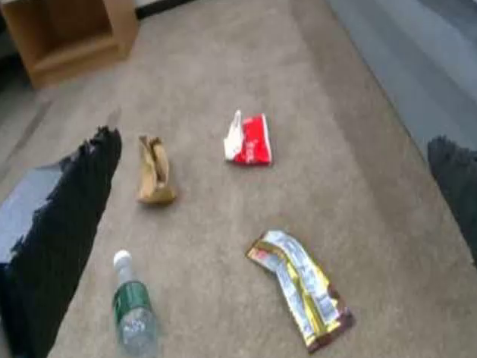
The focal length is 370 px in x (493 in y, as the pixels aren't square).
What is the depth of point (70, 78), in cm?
151.9
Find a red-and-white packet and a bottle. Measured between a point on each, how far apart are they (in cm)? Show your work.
Red-and-white packet: at (247, 146), depth ~ 83.9 cm
Bottle: at (133, 315), depth ~ 55.0 cm
Offset across the image ~ 25.7 cm
Depth offset = 83.9 - 55.0 = 28.9 cm
Distance = sqrt(offset across the image**2 + depth offset**2) = sqrt(25.7**2 + 28.9**2) = 38.7 cm
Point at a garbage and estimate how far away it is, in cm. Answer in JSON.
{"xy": [321, 312], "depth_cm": 53.4}
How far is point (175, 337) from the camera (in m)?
0.583
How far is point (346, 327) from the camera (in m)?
0.521
